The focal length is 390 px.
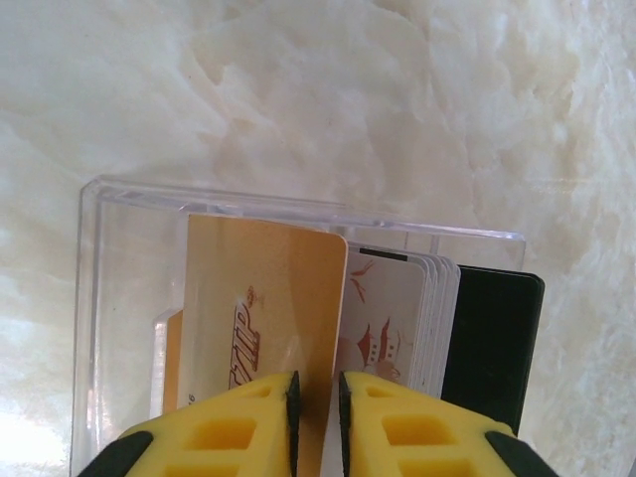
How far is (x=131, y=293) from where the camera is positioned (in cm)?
12.3

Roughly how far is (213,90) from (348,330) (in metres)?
0.087

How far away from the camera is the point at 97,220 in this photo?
11.5 centimetres

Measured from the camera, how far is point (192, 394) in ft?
0.389

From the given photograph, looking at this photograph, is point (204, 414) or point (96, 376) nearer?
point (204, 414)

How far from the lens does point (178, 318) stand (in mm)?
127

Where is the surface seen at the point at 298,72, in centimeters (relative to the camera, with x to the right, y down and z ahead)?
(-0.7, -6.1, 14.0)

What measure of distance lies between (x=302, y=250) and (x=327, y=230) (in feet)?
0.209

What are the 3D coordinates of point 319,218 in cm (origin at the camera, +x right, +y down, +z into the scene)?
(0.1, -1.0, 15.5)

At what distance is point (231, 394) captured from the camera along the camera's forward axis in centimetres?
7.7

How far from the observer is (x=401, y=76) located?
165 mm

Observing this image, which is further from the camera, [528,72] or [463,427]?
[528,72]

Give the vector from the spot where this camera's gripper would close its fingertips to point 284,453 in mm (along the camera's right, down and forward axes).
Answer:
(-7, 4, -20)

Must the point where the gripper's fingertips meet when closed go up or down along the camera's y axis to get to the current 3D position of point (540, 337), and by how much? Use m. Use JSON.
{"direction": "down", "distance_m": 0.028}

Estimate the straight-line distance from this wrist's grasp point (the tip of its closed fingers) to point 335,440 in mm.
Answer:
16

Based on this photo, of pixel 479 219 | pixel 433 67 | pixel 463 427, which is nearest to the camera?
pixel 463 427

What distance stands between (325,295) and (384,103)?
0.103 meters

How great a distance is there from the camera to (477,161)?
0.198 metres

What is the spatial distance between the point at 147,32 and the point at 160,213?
5.3 cm

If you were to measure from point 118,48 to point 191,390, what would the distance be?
0.337 ft

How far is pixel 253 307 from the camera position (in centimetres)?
10.3

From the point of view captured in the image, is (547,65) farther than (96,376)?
Yes

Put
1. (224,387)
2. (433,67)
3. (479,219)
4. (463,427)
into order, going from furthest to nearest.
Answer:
(479,219) > (433,67) > (224,387) > (463,427)

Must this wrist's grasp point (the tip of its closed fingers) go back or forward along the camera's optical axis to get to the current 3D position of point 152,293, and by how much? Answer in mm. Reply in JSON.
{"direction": "forward", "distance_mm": 33}

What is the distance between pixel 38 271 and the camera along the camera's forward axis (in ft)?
0.358

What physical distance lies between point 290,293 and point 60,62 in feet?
0.288

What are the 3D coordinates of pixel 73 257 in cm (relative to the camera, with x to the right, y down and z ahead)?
(-7.1, 0.4, 11.3)
